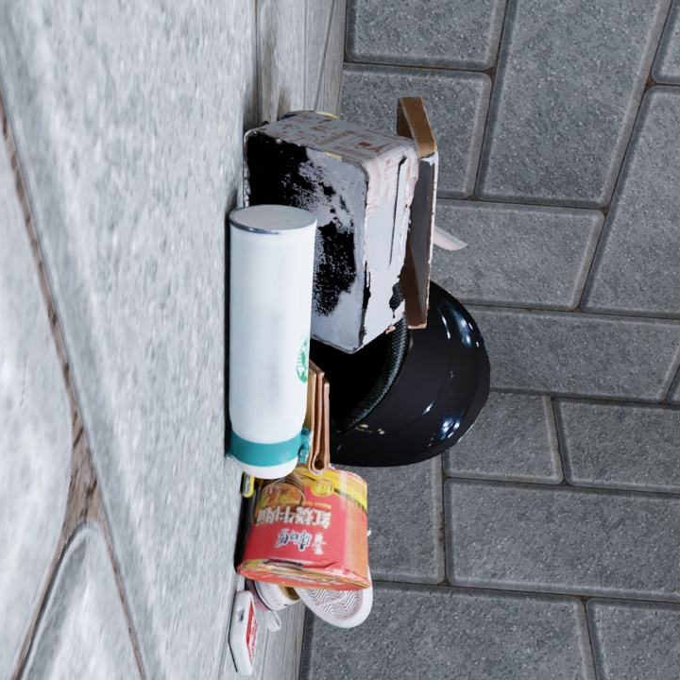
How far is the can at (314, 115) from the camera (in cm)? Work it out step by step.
Opposite edges: (283, 114), (341, 158)
Physical span parallel to the image plane ≈ 8.4 cm
Span in the image = √((341 − 283)² + (158 − 114)²) = 73 px
Focal length ≈ 870 px
Depth = focal length × physical span ÷ span in the image = 870 × 8.4 ÷ 73 = 100.1 cm
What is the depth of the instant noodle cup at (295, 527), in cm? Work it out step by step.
Opposite edges: (236, 566), (368, 566)
Physical span parallel to the image plane ≈ 13.6 cm
Span in the image = 368 − 236 = 132 px
Depth = focal length × physical span ÷ span in the image = 870 × 13.6 ÷ 132 = 89.6 cm
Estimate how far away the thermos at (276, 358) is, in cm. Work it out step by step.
Opposite edges: (273, 205), (269, 479)
Physical span parallel to the image plane ≈ 22.2 cm
Span in the image = √((273 − 269)² + (479 − 205)²) = 274 px
Depth = focal length × physical span ÷ span in the image = 870 × 22.2 ÷ 274 = 70.5 cm
